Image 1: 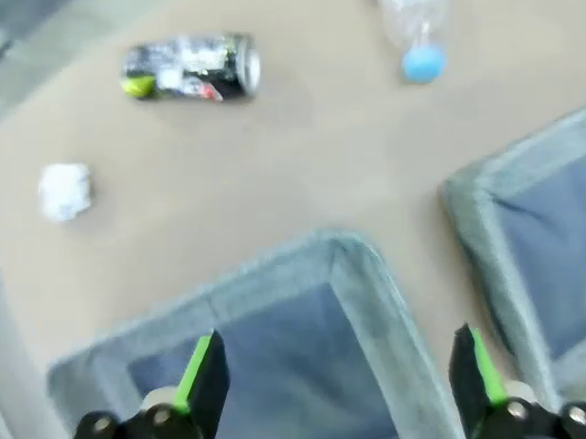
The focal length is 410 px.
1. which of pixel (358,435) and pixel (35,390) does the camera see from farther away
Pixel (35,390) is the farther one.
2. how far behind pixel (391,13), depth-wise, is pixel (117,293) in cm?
It's 5 cm deeper.
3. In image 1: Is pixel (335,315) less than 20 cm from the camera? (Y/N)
N
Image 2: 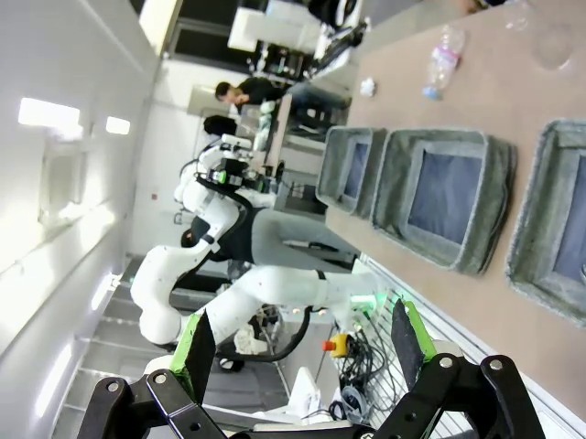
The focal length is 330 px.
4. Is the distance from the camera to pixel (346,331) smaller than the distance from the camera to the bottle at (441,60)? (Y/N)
N
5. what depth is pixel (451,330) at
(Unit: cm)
Pixel (451,330) sits about 69 cm away.
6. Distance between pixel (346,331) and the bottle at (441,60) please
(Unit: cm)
They're about 87 cm apart.
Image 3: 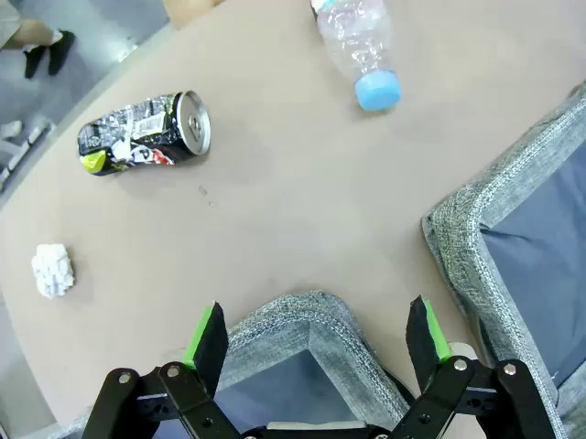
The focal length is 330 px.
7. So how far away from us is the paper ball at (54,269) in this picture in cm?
26 cm from the camera.
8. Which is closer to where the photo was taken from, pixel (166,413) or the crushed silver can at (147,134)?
Pretty sure it's pixel (166,413).
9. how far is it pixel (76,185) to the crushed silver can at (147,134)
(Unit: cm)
Around 13 cm, point to point.
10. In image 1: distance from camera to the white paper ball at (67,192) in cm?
Maybe 35 cm.
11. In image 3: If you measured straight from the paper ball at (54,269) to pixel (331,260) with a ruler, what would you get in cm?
Around 26 cm, point to point.
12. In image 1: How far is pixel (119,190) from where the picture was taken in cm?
Estimated at 36 cm.
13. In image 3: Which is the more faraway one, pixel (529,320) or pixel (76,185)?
Pixel (76,185) is further.
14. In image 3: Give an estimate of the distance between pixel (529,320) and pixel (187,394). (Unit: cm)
Around 24 cm, point to point.
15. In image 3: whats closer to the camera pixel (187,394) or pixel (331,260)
Pixel (187,394), by the look of it.
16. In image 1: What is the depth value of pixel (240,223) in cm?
I'd estimate 35 cm.
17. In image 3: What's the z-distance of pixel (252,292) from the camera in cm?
That's 25 cm.
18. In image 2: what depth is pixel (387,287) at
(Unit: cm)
I'd say 97 cm.
